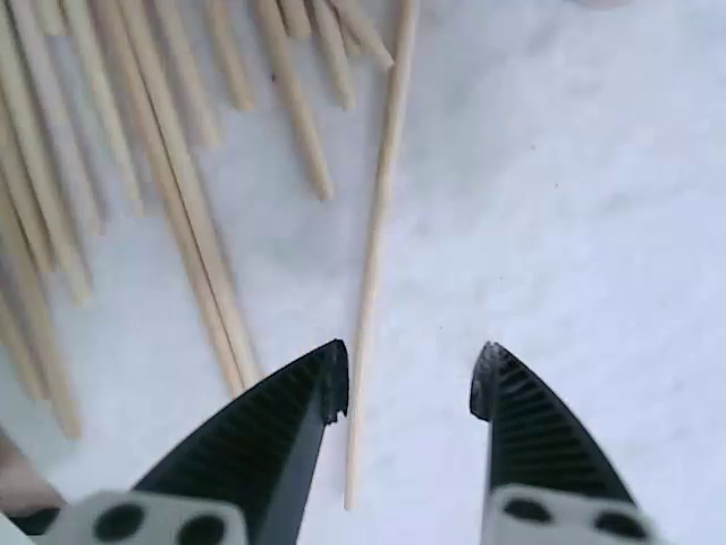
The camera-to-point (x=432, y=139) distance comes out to 16.3 centimetres.
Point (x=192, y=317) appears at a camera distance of 17.5 centimetres.
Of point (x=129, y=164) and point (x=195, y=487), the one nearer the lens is point (x=195, y=487).
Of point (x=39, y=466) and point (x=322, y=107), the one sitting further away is point (x=39, y=466).
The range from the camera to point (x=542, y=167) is 17.2 centimetres.
